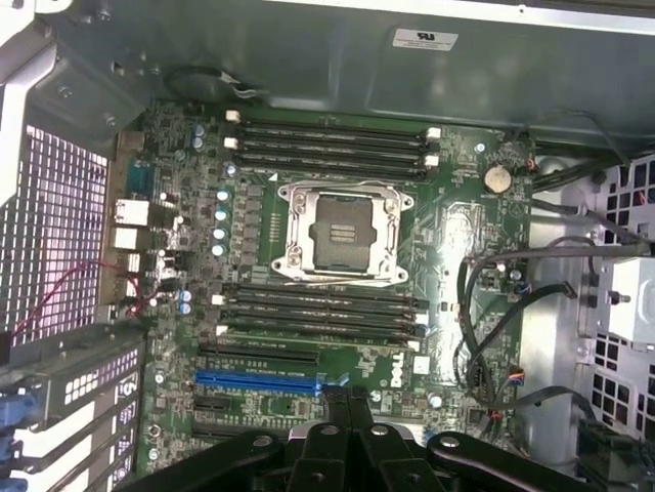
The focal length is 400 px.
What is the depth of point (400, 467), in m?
0.084
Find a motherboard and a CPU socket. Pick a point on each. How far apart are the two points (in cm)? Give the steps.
Motherboard: pixel (299, 240), depth ~ 30.4 cm
CPU socket: pixel (344, 226), depth ~ 30.7 cm
Gap across the image ~ 3.6 cm
Depth gap = 30.7 - 30.4 = 0.3 cm
Distance = sqrt(gap across the image**2 + depth gap**2) = sqrt(3.6**2 + 0.3**2) = 3.6 cm
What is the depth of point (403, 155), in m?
0.308
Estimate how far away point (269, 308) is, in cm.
30.8
